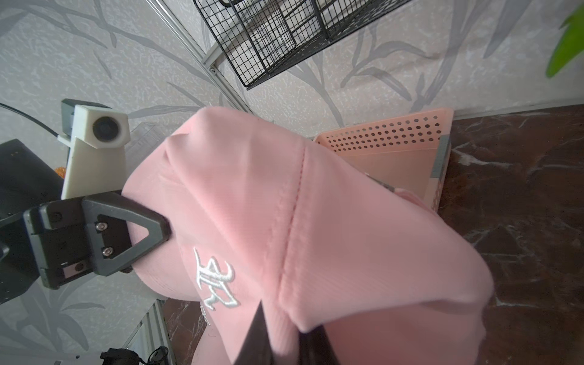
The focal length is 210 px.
> Imagine someone sliding the basket at pixel (398, 148) over to the pink cap at pixel (293, 234). Right or left, in the image?
left
> i need to know: does the pink cap at pixel (293, 234) go farther from the camera or closer to the camera when it's moved to the basket at pixel (398, 148)?
farther
> On screen, relative to the basket at pixel (398, 148), is the pink cap at pixel (293, 234) up or down?
down
